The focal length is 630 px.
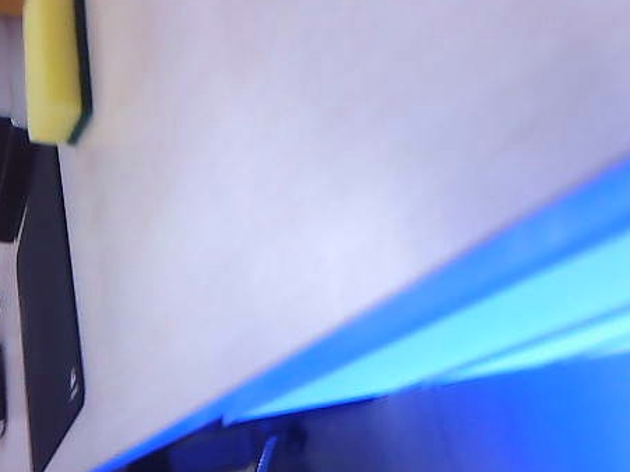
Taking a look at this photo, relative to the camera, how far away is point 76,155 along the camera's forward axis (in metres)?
0.498

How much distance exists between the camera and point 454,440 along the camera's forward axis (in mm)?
1208

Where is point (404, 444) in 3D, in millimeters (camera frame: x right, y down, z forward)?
(191, 447, 1344)

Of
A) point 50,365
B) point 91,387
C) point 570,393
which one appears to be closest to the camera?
point 91,387

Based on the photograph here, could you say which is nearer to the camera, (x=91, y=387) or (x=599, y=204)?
(x=599, y=204)

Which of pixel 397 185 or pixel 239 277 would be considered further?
pixel 239 277

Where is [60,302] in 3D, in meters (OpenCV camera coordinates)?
(-0.213, 0.056, 0.548)

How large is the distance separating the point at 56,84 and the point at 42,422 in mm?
368

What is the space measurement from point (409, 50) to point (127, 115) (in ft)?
0.826

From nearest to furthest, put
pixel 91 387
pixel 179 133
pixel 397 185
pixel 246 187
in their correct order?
pixel 397 185 → pixel 246 187 → pixel 179 133 → pixel 91 387

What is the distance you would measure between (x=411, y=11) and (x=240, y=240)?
0.114 metres

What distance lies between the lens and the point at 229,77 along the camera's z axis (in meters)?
0.241

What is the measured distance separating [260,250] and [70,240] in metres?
0.357

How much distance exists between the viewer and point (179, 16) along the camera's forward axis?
28.6 centimetres

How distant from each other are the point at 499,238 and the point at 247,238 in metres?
0.118

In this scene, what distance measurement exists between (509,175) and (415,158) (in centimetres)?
2.9

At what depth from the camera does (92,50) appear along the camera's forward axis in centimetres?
44.0

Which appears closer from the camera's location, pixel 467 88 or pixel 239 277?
pixel 467 88

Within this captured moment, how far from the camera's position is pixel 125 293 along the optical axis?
0.379 m

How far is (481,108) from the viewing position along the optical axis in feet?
0.424

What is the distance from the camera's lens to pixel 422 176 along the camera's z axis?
145 mm

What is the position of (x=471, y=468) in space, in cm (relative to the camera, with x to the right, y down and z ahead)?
(29.2, 43.5, 116.8)

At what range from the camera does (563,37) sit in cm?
11.1
